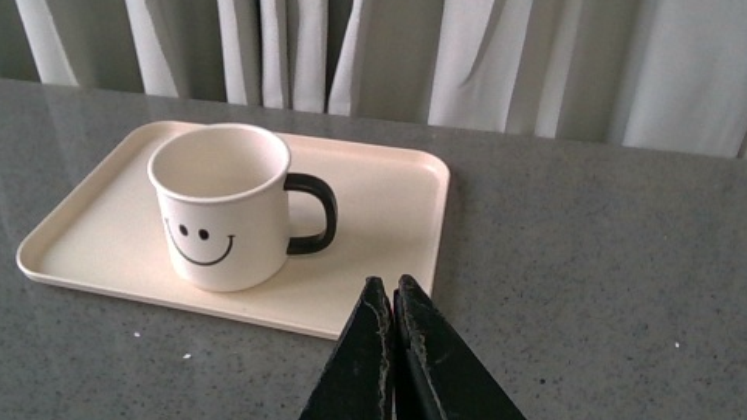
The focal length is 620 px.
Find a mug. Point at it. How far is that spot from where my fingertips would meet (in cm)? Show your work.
Where the fingertips would meet: pixel (389, 294), depth ≈ 10.0 cm
Mug: pixel (222, 179), depth ≈ 47.0 cm
Forward = object depth - fingertip depth = 47.0 - 10.0 = 37.0 cm
Right of the fingertips ≈ -9.8 cm
Down from the fingertips ≈ -0.5 cm
Distance = sqrt(forward^2 + right^2 + down^2) = sqrt(37.0^2 + (-9.8)^2 + (-0.5)^2) = 38.3 cm
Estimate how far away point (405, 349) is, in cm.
8.2
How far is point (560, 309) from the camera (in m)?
0.426
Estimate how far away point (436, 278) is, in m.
0.451
